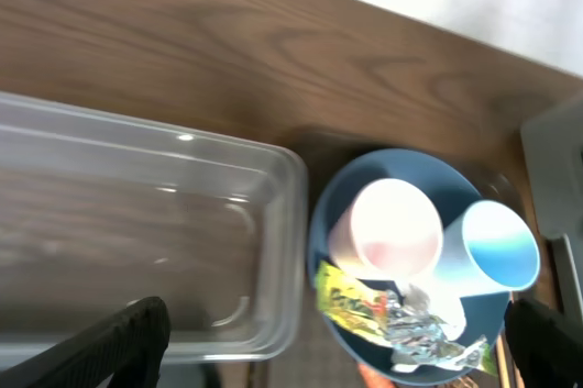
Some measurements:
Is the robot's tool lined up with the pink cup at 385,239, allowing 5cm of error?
No
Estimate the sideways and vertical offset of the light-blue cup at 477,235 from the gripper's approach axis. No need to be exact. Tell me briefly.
Move the gripper 13cm to the right and 11cm down.
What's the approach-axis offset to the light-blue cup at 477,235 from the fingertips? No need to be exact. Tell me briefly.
I'd say 20cm.
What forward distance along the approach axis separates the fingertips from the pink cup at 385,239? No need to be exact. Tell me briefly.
16cm.
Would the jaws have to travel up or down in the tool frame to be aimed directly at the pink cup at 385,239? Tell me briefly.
Move the gripper down.
